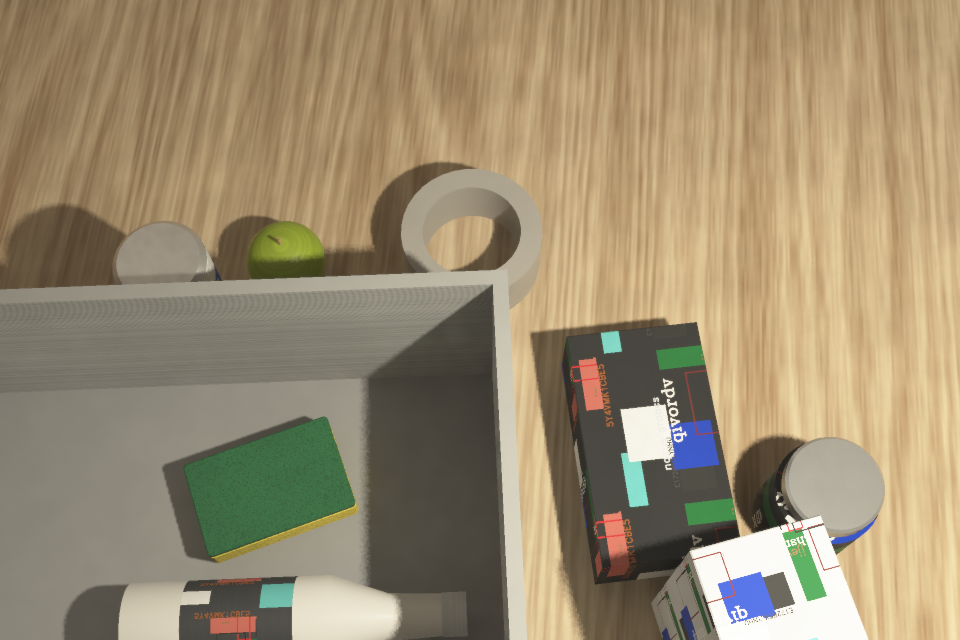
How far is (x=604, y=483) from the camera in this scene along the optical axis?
83.1cm

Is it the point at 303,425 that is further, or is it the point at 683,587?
the point at 303,425

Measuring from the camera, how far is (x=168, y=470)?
899 mm

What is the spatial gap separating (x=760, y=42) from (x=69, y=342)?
2.055 ft

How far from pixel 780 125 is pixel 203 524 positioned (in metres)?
0.57

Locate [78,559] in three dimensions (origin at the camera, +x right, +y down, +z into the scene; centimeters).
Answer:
(-29.2, 17.4, 87.3)

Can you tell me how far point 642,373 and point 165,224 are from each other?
355 mm

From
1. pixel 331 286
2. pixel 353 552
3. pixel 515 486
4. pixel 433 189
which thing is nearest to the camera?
pixel 515 486

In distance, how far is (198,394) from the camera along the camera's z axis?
92.2cm

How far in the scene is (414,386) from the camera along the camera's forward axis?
0.92 m

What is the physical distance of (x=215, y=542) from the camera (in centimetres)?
84.9

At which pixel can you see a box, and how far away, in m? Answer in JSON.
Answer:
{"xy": [646, 449], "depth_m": 0.840}

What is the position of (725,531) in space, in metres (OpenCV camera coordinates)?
(0.167, 0.144, 0.817)

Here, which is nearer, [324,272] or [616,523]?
[616,523]

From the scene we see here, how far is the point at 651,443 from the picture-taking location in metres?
0.84

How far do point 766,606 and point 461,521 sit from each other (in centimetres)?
26.8

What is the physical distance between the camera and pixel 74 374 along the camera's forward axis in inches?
35.15

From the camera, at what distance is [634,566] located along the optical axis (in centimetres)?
81.7
